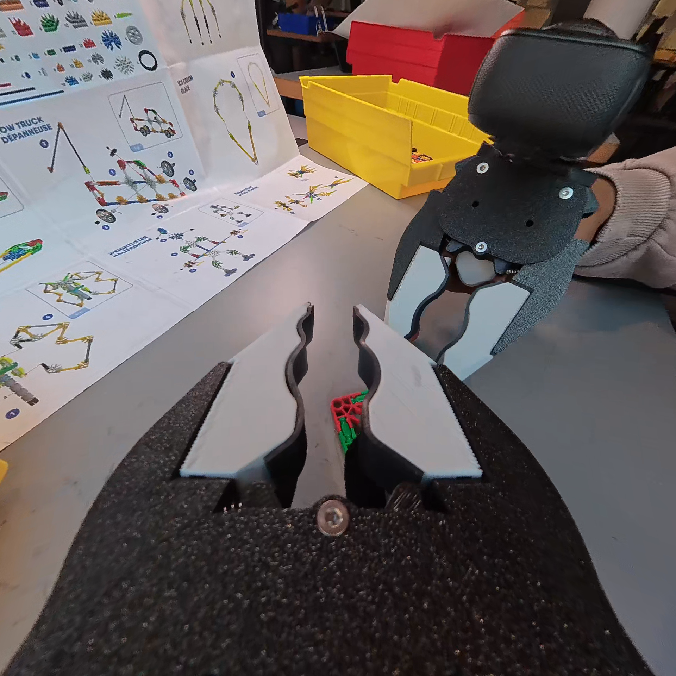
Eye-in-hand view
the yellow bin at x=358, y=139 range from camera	0.441 m
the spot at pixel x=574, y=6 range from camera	3.174 m
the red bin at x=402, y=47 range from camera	0.635 m
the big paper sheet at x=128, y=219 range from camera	0.331 m
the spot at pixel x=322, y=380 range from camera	0.218 m
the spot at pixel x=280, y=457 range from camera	0.068 m
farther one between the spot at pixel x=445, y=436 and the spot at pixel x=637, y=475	The spot at pixel x=637, y=475
